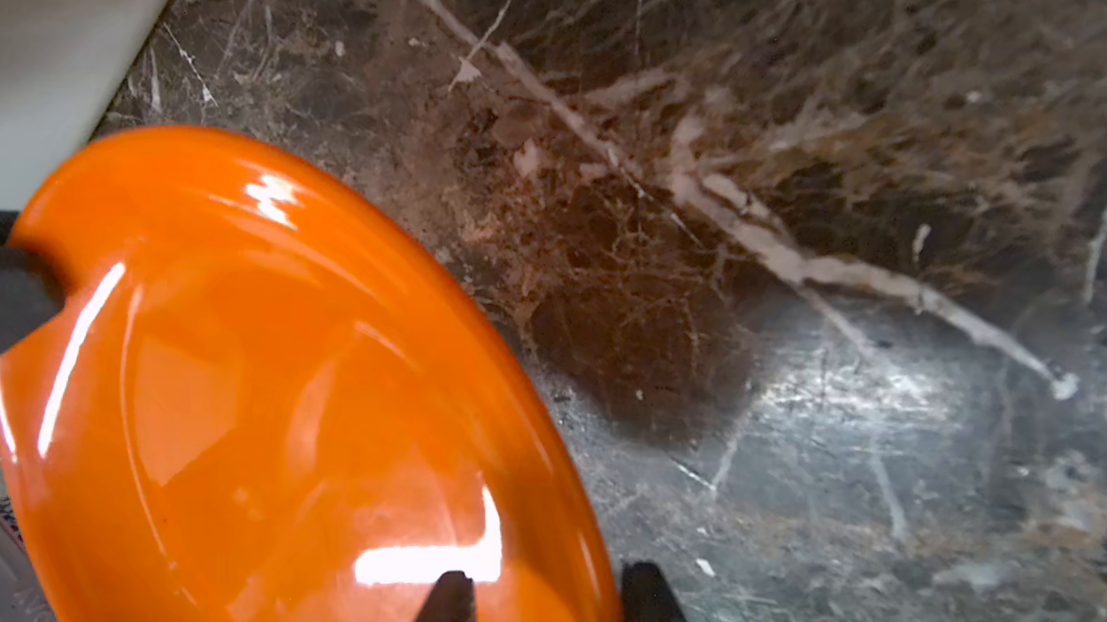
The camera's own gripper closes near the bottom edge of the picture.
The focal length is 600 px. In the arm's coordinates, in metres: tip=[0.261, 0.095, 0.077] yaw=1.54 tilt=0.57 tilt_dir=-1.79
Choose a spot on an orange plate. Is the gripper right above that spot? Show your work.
Orange plate: pixel (280, 439)
Where the gripper would land: (686, 391)
Gap right in the picture ~ -0.068 m
Gap up in the picture ~ 0.002 m
Picture right, in the arm's axes = (cos(yaw), sin(yaw)) = (cos(1.54), sin(1.54)) = (0.031, 1.000)
Picture up, in the arm's axes = (-sin(yaw), cos(yaw)) = (-1.000, 0.031)
Move = gap right * picture right + gap up * picture up = -0.068 * (0.031, 1.000) + 0.002 * (-1.000, 0.031) = (-0.004, -0.068) m
Goal = tip + move = (0.261, 0.095) + (-0.004, -0.068) = (0.257, 0.027) m
Length of the move = sqrt((-0.004)**2 + (-0.068)**2) = 0.068 m
Lined up (within 0.02 m)? 0.068 >= 0.02, so no
